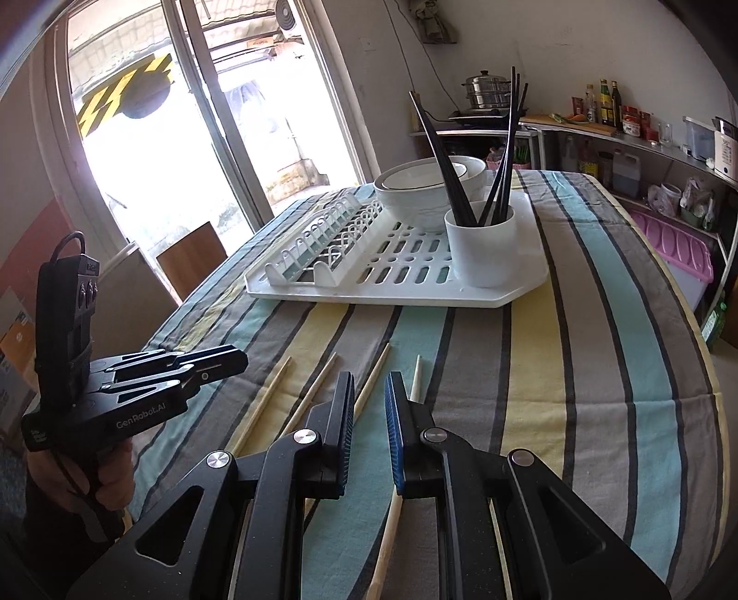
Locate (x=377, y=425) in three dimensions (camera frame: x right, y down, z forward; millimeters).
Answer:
(7, 82, 190)

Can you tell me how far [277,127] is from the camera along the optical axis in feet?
7.16

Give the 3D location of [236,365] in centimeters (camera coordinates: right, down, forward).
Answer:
(-9.7, 4.2, 19.3)

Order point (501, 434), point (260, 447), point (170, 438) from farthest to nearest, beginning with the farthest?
1. point (170, 438)
2. point (260, 447)
3. point (501, 434)

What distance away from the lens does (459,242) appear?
0.23 metres

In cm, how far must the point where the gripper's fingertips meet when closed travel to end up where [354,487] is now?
8.4

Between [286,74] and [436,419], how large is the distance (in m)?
2.86

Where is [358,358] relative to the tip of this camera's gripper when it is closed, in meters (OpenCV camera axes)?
(-0.009, 0.005, 0.114)

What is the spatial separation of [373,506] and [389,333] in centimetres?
15.0

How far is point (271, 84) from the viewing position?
6.206 feet

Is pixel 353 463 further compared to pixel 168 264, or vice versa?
pixel 168 264

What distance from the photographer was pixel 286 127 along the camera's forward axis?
7.304ft

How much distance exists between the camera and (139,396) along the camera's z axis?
0.11 metres

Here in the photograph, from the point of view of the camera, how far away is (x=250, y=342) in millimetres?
305

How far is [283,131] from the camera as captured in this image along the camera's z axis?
2233 mm

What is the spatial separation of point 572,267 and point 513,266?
88mm

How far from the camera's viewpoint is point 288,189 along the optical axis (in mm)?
2631

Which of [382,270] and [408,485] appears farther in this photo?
[382,270]

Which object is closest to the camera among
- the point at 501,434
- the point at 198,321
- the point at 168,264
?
the point at 501,434

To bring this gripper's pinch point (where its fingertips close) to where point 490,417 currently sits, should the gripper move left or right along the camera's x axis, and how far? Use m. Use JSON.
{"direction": "right", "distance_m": 0.081}

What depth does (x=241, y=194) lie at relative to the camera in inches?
44.91

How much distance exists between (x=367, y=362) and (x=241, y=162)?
121.7 cm

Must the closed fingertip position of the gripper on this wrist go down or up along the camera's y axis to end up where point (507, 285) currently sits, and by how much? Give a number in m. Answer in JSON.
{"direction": "up", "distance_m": 0.059}

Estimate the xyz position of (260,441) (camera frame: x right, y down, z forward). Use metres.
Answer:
(-0.086, 0.107, 0.202)

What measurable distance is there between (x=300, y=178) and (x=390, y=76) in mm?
1744

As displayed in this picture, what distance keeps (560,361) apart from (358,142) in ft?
4.90
